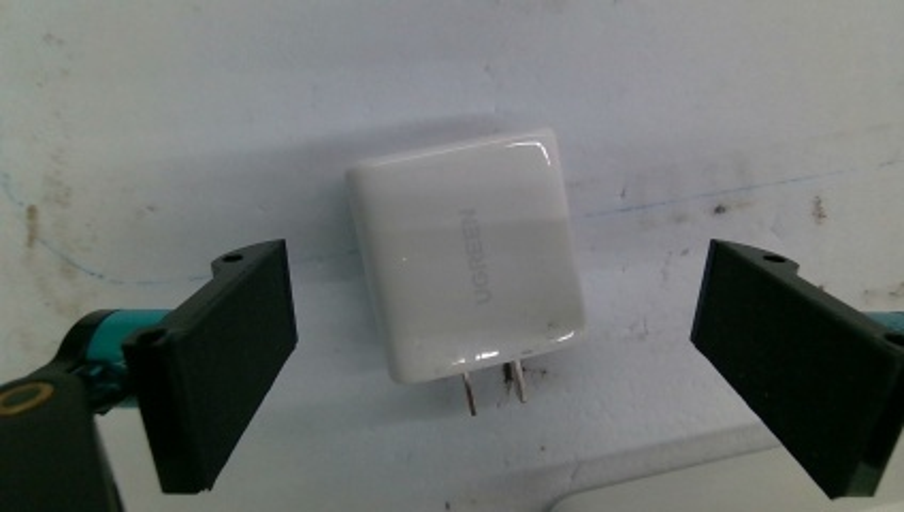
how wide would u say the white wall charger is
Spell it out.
four centimetres

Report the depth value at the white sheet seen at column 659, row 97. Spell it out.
thirteen centimetres

